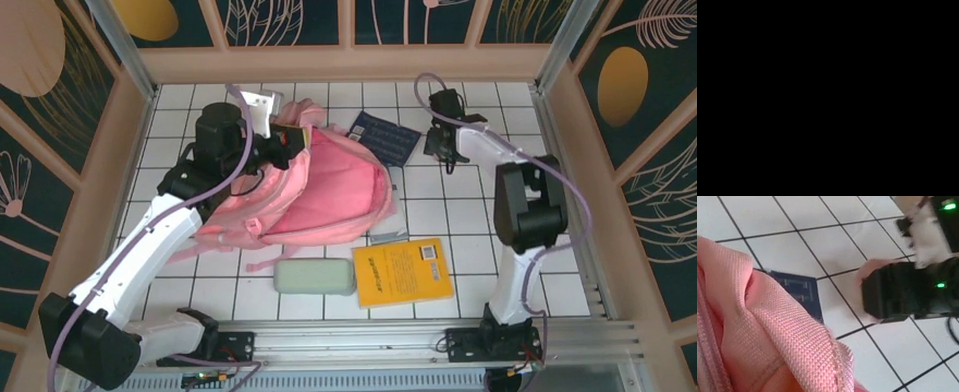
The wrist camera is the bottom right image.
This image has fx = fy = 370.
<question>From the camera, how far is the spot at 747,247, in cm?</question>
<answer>54.9 cm</answer>
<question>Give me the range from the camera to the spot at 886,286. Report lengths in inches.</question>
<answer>17.6 in</answer>
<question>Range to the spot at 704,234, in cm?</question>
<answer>53.0 cm</answer>
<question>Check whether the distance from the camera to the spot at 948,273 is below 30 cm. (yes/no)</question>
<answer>No</answer>
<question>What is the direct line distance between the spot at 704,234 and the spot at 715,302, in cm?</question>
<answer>43.5 cm</answer>
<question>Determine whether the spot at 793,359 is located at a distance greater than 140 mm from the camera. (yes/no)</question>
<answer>No</answer>
